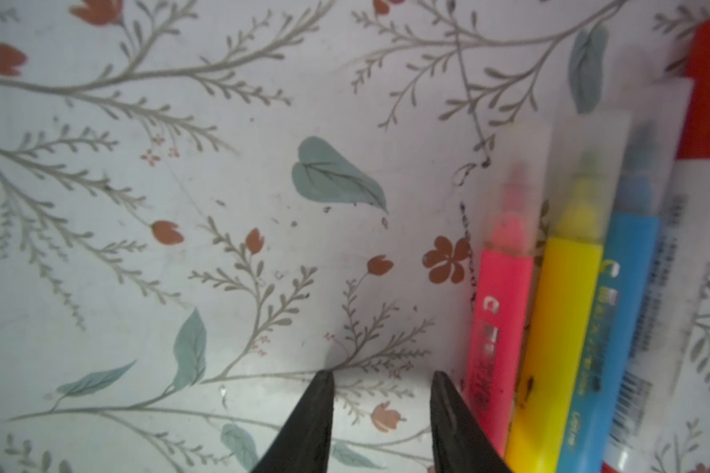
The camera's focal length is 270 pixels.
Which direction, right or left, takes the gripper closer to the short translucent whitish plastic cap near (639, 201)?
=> right
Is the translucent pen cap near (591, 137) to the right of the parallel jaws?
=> yep
